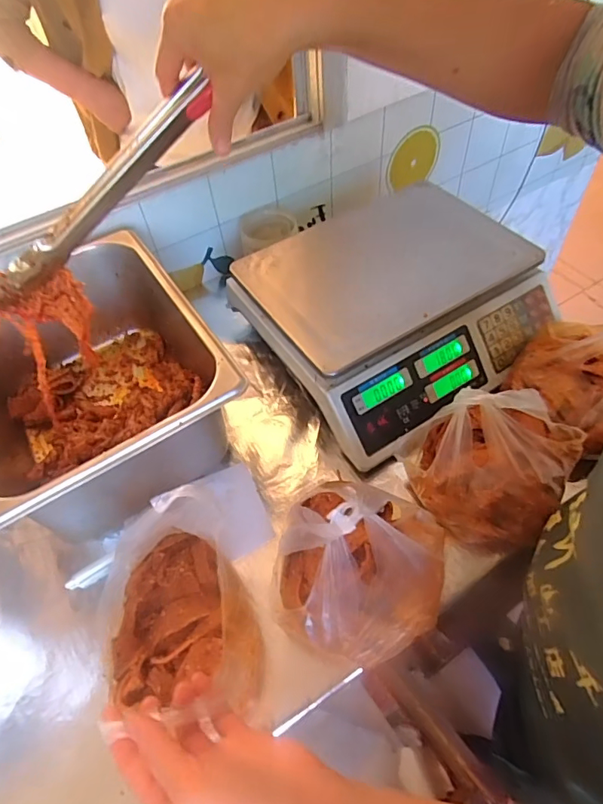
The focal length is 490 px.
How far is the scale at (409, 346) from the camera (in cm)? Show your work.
Opposite edges: (296, 382), (518, 233)
Real span: about 33.9 cm
Span in pixels = sqrt((518 - 296)^2 + (382 - 233)^2) = 267 px
Depth = focal length * real span / span in pixels = 490 * 33.9 / 267 = 62.2 cm
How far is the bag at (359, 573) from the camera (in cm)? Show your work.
Opposite edges: (361, 483), (361, 667)
Real span: about 15.8 cm
Span in pixels = 667 - 483 = 184 px
Depth = focal length * real span / span in pixels = 490 * 15.8 / 184 = 42.1 cm
